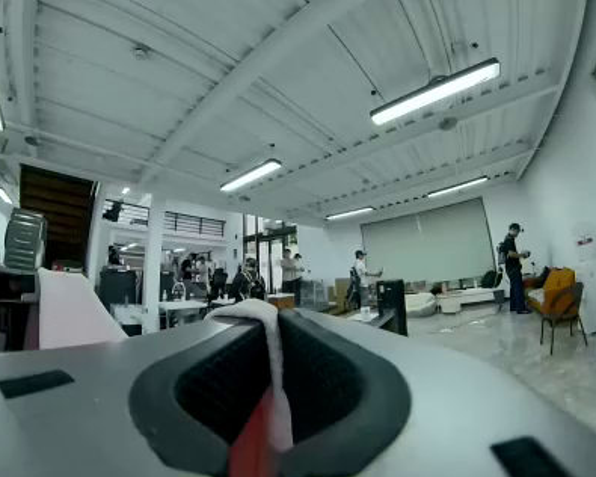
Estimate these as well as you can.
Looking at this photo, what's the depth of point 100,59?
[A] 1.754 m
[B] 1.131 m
B

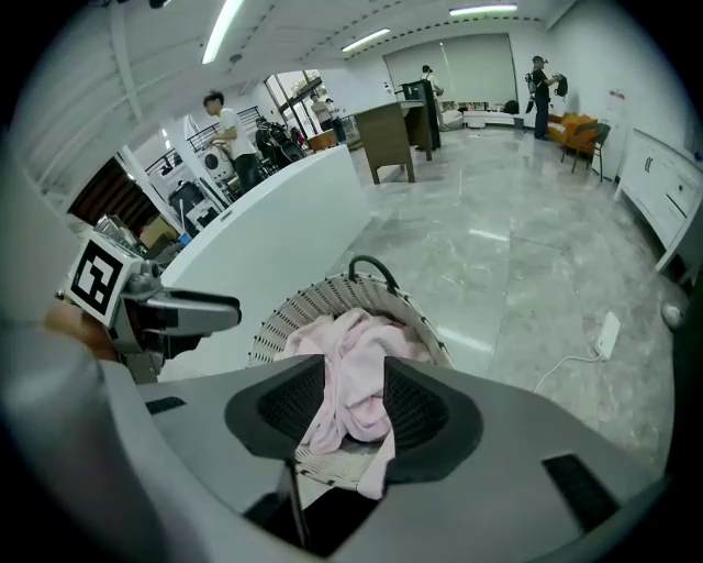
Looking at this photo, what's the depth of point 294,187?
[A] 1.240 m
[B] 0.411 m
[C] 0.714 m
C

